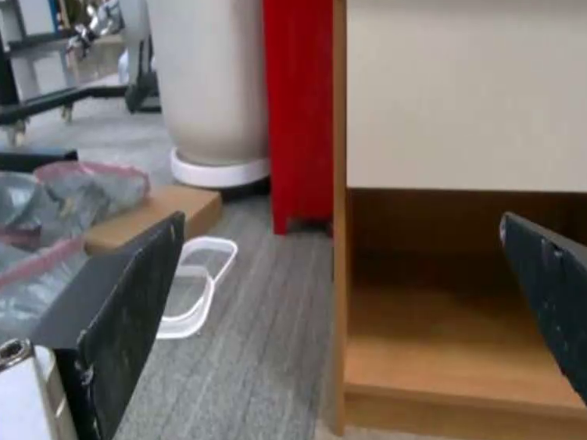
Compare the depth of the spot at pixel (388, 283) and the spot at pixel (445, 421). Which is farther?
the spot at pixel (388, 283)

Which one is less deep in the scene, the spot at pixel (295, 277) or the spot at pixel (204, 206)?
the spot at pixel (295, 277)

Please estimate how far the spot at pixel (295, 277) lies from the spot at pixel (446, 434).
39.8 cm

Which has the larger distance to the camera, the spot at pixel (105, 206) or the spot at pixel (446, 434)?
the spot at pixel (105, 206)

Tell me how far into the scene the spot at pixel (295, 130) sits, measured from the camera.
89.5 cm

